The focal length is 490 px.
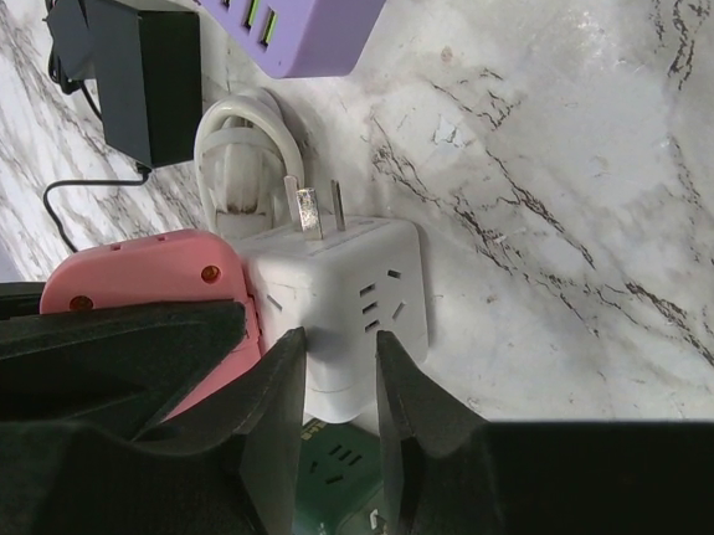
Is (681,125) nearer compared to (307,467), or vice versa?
(681,125)

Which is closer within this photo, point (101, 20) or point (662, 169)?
point (662, 169)

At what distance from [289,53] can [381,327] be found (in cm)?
9.2

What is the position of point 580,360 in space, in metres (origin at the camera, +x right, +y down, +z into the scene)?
(0.072, 0.030, 0.155)

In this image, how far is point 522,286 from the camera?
16.0 centimetres

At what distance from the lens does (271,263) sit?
0.498 ft

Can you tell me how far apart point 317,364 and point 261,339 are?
0.02 meters

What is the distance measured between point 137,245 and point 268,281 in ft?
0.13

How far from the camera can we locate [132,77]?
22.3cm

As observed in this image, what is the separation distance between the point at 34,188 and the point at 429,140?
0.47 m

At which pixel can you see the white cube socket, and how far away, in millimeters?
(349, 281), 147 millimeters

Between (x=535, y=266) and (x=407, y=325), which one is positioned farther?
(x=407, y=325)

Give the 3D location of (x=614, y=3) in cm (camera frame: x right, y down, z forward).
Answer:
(6.3, -6.5, 11.9)

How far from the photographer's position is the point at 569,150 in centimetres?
13.7

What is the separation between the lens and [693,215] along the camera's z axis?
0.12 meters

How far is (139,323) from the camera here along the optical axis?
0.14m

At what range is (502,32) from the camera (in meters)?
0.14

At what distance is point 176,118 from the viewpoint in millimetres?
238
